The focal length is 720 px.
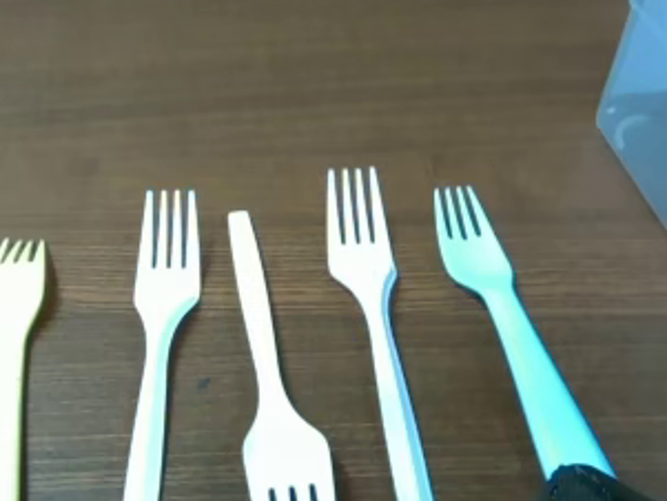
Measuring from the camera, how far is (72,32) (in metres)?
0.435

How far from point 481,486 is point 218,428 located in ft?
0.290

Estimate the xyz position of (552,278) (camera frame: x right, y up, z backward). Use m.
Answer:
(0.087, -0.011, -0.311)

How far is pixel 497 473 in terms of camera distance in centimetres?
24.7

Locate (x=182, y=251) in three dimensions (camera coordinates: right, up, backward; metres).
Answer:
(-0.065, -0.001, -0.304)

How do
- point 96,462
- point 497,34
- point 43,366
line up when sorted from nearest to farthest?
1. point 96,462
2. point 43,366
3. point 497,34

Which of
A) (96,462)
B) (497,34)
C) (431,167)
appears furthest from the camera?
(497,34)

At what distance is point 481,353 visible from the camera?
0.281 metres

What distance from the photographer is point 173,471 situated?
235mm

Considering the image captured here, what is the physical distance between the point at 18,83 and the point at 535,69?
294 millimetres

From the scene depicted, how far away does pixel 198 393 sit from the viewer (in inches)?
10.13

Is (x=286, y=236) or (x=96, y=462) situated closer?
(x=96, y=462)

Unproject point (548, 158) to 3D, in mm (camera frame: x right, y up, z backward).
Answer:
(101, 44, -368)

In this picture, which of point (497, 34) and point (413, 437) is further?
point (497, 34)

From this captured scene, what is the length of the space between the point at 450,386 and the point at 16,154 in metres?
0.238

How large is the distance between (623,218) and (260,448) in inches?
7.80

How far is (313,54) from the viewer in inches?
16.77

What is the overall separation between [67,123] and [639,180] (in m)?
0.281

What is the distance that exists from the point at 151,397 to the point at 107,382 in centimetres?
1.9

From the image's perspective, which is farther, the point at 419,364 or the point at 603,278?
the point at 603,278

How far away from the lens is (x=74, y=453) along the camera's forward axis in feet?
0.774

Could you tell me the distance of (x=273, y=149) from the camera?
1.183 feet

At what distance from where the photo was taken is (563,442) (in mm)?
251
